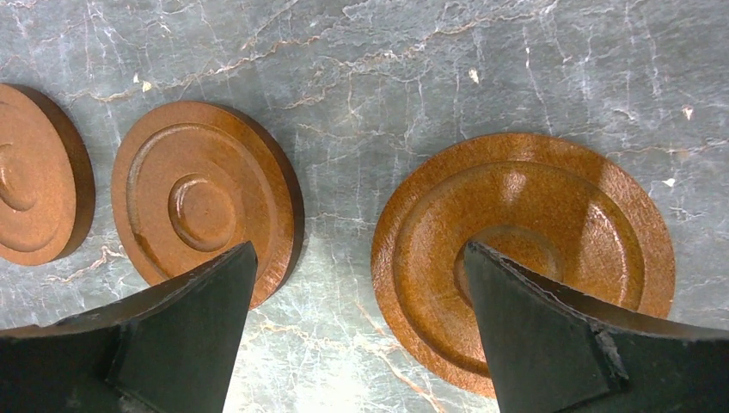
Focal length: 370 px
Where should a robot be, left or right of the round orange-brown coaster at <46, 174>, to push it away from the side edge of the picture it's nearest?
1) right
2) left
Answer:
2
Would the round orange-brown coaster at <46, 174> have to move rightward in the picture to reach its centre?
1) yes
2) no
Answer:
1
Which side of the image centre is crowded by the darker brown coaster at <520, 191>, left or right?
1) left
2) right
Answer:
2
